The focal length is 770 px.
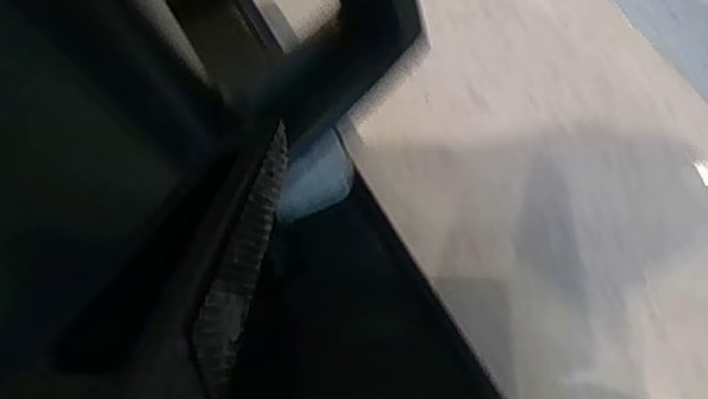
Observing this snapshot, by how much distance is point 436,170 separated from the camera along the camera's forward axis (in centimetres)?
26.1

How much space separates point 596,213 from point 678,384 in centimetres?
6.0

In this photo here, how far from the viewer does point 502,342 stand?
0.227 meters

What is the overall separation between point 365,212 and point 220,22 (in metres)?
0.098

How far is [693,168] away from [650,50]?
2.21 inches

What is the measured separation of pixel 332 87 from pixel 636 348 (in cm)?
11.9

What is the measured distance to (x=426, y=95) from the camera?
11.02 inches

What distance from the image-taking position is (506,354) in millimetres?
226

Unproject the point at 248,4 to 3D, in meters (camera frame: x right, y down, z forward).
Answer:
(-0.038, -0.073, 0.294)

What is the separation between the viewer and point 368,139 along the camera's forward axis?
273mm

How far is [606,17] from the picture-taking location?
0.955 feet

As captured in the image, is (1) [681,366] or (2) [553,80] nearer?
(1) [681,366]

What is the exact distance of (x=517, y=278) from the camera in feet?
0.774

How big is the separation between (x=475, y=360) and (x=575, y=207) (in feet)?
0.207

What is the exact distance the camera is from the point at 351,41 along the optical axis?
0.603ft

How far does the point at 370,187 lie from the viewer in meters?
0.261

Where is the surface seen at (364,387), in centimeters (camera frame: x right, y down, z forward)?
(0.4, 5.3, 22.1)

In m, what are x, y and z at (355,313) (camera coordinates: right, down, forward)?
(0.002, 0.034, 0.231)
